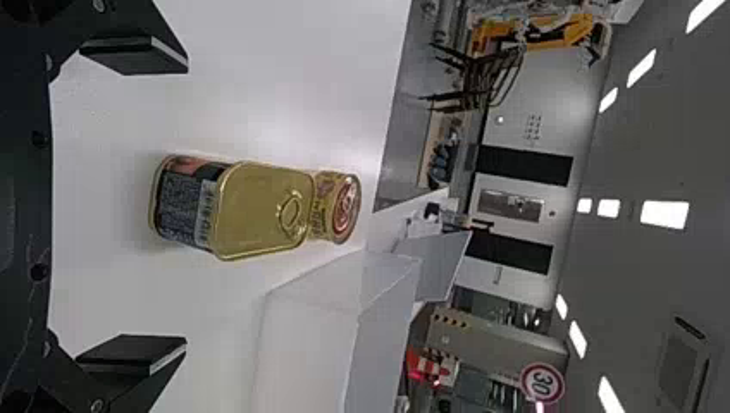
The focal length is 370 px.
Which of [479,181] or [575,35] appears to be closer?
[575,35]

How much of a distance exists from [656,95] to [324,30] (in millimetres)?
6692

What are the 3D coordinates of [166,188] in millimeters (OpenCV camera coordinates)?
(-119, -10, 222)

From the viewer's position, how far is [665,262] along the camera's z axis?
399.9 centimetres

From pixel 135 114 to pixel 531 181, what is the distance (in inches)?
400.16

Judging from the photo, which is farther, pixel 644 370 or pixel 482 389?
pixel 482 389

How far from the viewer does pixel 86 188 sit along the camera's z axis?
19.1cm

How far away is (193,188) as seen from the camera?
0.704 feet

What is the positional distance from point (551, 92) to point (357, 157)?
32.560ft

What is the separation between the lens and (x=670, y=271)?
3.85 meters

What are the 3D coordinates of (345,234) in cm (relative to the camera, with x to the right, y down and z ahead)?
(-2.1, 3.1, 39.2)

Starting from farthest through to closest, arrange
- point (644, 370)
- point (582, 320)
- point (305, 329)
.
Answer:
point (582, 320) > point (644, 370) > point (305, 329)

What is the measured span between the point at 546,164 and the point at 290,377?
33.006ft

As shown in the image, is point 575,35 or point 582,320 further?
point 582,320

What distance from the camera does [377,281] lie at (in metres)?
0.42

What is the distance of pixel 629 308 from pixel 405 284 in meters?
5.45

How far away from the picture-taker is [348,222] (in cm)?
39.5

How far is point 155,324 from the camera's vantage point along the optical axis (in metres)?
0.24

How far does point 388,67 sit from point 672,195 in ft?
16.35

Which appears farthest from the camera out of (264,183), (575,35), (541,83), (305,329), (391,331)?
(541,83)

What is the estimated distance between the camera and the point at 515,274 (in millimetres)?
9859

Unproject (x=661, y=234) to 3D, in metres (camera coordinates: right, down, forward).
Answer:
(3.391, 0.341, 4.218)

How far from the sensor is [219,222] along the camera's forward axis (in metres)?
0.21
